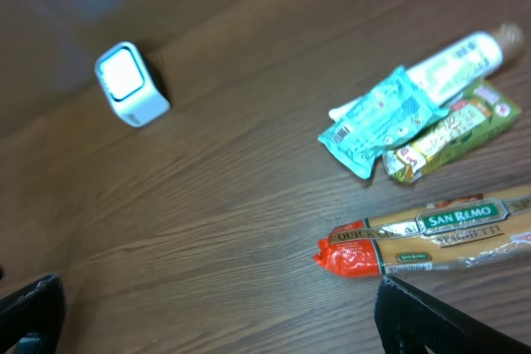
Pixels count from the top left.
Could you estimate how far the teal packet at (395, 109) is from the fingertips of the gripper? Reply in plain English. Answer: The gap between the jaw tips and the teal packet at (395, 109) is about 36.6cm.
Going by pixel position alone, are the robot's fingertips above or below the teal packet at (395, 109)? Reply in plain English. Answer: In the camera image, the robot's fingertips are below the teal packet at (395, 109).
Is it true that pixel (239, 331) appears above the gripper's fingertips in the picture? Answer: No.
